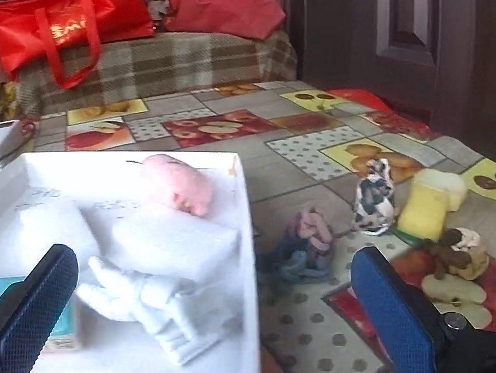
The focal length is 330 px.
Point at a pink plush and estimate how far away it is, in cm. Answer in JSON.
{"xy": [177, 185], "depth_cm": 27.1}
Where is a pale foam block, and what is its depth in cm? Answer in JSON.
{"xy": [165, 241], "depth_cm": 23.0}
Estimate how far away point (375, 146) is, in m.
0.430
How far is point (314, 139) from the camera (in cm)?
46.0
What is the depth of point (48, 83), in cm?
69.4
